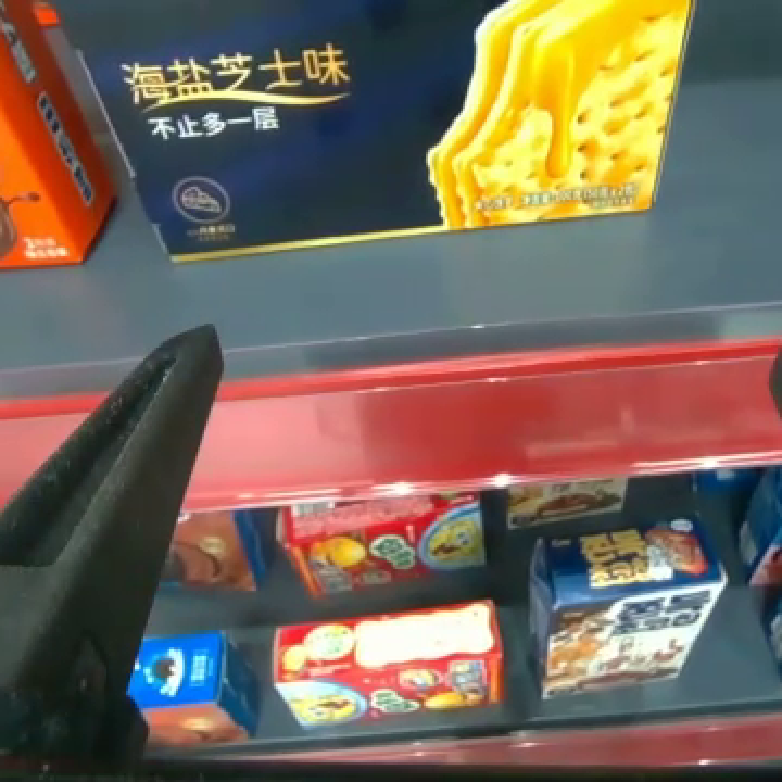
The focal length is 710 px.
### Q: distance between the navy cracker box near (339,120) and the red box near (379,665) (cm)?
35 centimetres

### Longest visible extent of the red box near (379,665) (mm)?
144 millimetres

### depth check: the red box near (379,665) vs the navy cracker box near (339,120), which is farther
The red box

